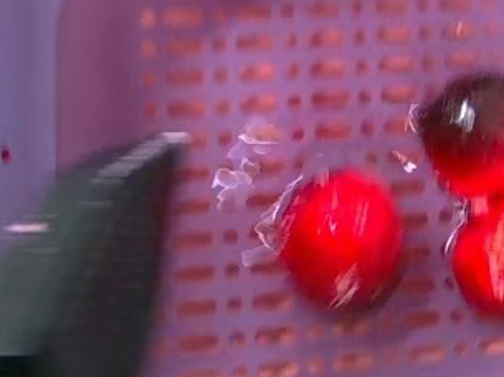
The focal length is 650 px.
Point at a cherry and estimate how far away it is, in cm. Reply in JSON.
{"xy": [341, 222], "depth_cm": 14.5}
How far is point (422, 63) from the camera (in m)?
0.17
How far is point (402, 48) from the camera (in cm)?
17.1
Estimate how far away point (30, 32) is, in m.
0.15
